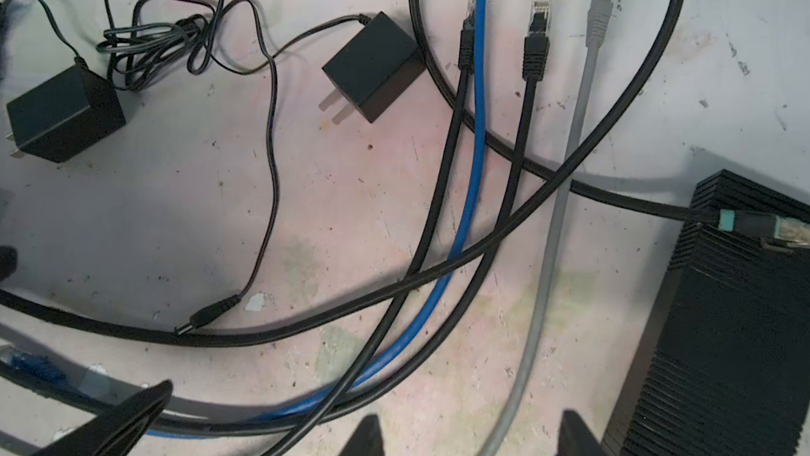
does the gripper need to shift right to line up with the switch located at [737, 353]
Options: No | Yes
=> Yes
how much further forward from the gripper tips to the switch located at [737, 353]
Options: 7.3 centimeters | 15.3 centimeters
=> 7.3 centimeters
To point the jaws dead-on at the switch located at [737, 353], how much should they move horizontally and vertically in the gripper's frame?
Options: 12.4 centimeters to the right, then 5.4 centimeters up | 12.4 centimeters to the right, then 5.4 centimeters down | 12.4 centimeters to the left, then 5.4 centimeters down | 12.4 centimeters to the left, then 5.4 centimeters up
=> 12.4 centimeters to the right, then 5.4 centimeters down
